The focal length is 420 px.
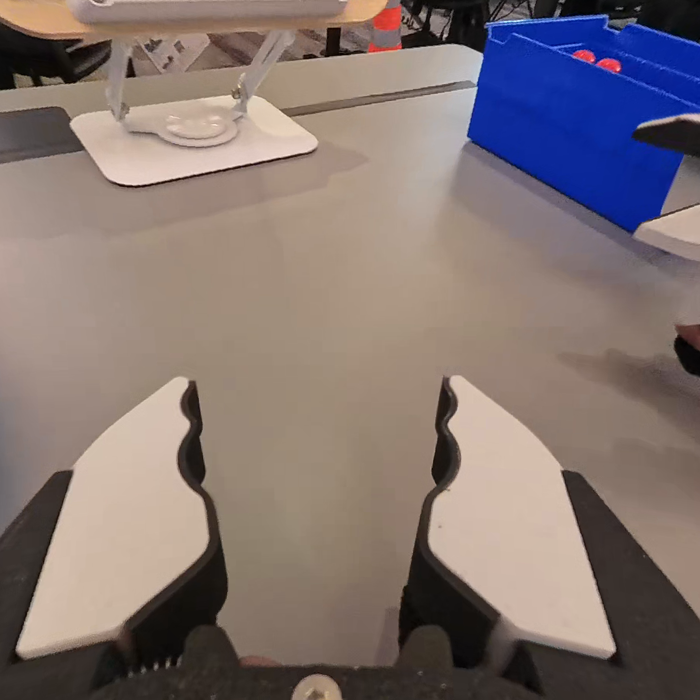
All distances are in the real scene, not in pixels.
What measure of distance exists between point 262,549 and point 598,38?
0.707 m

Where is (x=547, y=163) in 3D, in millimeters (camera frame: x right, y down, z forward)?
(200, -185, 490)

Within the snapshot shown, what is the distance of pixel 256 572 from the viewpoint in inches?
7.06

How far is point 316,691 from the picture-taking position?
4.5 centimetres

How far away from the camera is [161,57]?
2.135m

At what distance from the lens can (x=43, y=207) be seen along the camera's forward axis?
359 millimetres

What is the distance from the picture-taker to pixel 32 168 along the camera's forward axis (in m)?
0.400

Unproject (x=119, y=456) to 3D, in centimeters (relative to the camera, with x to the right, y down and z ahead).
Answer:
(-5.0, 2.4, 8.6)

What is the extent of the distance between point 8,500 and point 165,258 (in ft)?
0.671

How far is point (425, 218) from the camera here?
0.422m

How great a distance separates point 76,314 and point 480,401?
277 millimetres

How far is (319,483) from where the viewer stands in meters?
0.216

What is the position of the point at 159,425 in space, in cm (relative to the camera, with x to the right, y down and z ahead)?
(-4.6, 1.9, 9.6)

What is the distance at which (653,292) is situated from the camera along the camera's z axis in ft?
1.255

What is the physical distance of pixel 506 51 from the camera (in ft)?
1.589

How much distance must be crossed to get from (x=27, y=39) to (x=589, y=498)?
5.643 feet
